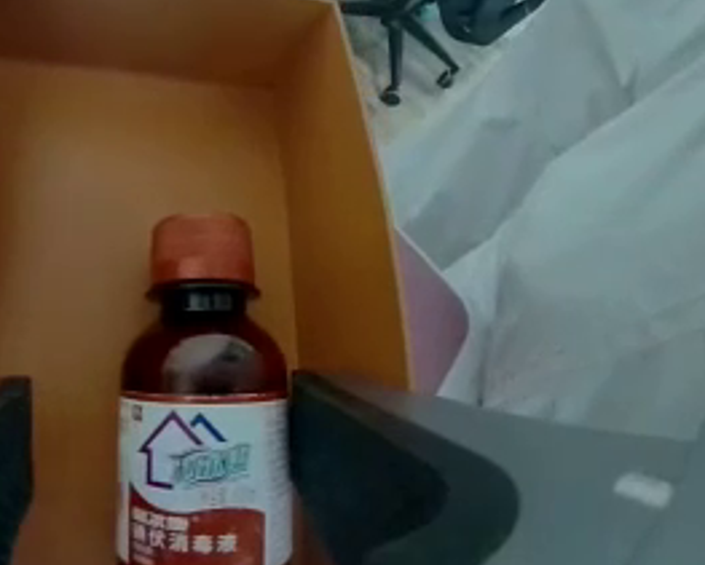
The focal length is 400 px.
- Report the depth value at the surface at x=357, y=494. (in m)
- Depth: 0.081 meters.
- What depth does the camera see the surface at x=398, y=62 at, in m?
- Roughly 1.161 meters from the viewpoint.
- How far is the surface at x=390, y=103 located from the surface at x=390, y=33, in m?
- Close to 0.227 meters.
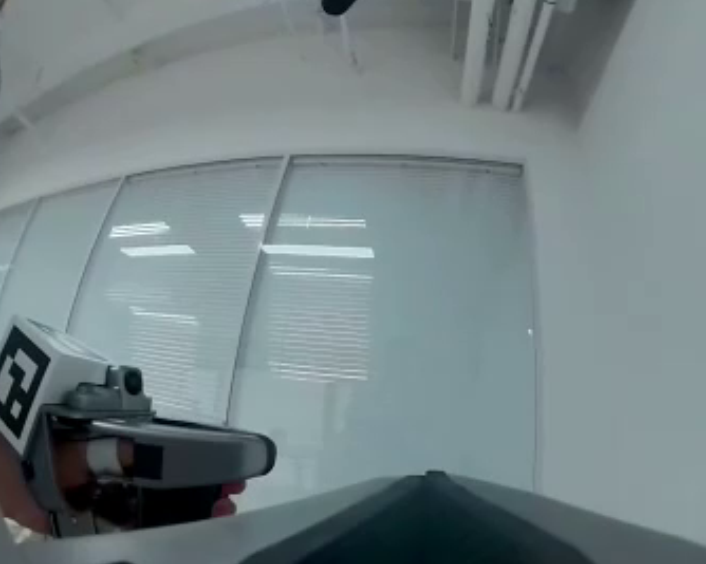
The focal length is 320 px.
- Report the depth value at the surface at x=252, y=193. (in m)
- Depth: 1.451 meters.
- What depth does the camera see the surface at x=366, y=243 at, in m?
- Roughly 1.247 meters from the viewpoint.
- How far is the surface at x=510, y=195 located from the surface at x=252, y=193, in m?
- Close to 1.122 meters.
